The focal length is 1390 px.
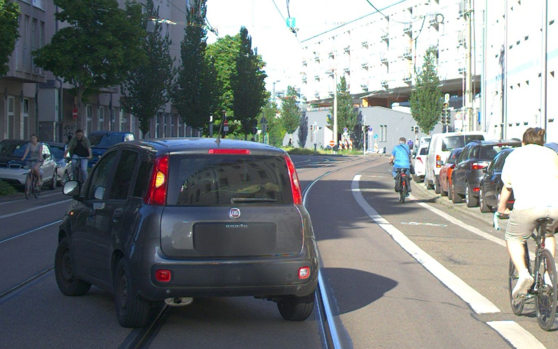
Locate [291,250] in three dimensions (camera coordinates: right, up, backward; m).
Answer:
(0.09, -0.59, -10.89)

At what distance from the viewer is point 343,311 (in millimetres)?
12308

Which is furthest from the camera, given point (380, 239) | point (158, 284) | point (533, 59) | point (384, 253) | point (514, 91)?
point (514, 91)

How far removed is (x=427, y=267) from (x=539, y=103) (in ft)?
112

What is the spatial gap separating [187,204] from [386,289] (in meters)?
4.36

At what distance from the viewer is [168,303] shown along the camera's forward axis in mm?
10538

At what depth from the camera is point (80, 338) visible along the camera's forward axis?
1072 cm

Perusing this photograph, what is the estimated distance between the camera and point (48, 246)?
1966cm

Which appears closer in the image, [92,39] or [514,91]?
[92,39]

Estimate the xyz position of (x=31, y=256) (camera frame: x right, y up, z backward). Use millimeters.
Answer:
(-3178, -1041, -17890)

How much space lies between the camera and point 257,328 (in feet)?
37.1

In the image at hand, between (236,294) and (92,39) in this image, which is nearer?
(236,294)

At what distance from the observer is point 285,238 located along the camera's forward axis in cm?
1090

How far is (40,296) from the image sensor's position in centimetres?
1339

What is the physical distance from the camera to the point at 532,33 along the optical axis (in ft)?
172

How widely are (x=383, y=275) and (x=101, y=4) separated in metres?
40.3

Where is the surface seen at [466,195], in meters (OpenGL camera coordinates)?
(4.93, -0.56, -36.42)

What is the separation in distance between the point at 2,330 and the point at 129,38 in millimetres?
43444

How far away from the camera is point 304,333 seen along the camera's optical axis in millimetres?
11084

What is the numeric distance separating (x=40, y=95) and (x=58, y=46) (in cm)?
678

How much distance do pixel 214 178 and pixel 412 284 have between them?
4871 millimetres

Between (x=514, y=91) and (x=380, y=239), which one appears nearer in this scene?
(x=380, y=239)

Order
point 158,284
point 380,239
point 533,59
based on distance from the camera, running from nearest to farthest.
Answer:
point 158,284 < point 380,239 < point 533,59
